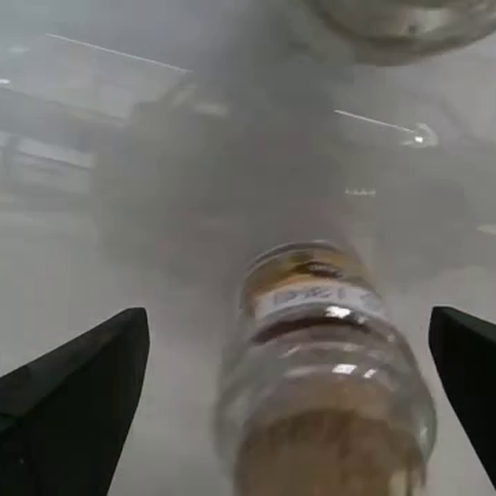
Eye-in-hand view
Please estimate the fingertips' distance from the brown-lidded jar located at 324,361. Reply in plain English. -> 3.6 centimeters, roughly.
